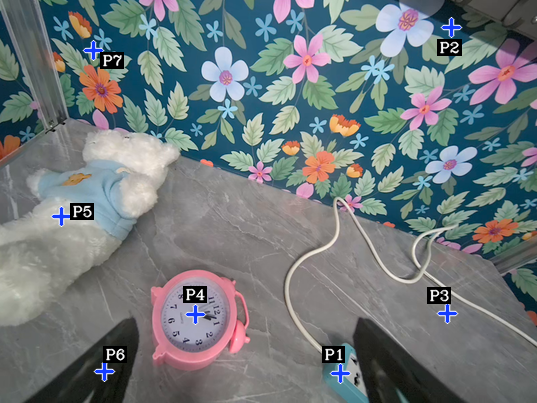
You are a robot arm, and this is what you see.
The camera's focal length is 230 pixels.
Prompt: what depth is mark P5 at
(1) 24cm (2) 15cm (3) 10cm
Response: (1)

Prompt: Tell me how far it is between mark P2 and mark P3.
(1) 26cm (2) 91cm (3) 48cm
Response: (3)

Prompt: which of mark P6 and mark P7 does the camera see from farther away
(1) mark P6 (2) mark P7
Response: (2)

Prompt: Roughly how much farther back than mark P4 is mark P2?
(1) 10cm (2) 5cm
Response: (1)

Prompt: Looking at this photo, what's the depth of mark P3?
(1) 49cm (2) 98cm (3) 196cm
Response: (1)

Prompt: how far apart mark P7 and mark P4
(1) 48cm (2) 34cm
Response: (1)

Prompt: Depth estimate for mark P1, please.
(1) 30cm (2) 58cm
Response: (1)

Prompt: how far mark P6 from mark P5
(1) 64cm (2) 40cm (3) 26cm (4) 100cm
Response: (3)

